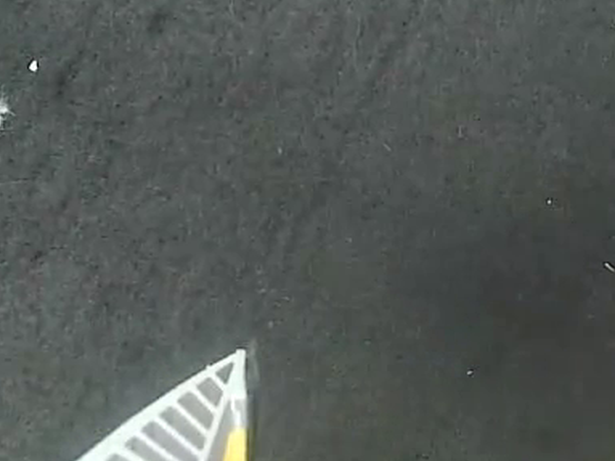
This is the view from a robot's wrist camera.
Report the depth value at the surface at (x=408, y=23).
Approx. 0.275 m
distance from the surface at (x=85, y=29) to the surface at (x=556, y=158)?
Approx. 0.178 m
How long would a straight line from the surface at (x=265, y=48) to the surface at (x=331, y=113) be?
Approx. 0.033 m
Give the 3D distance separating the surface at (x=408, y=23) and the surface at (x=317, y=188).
Approx. 0.072 m
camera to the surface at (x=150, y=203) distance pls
Approx. 0.257 m
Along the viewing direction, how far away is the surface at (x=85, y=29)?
Approx. 0.261 m
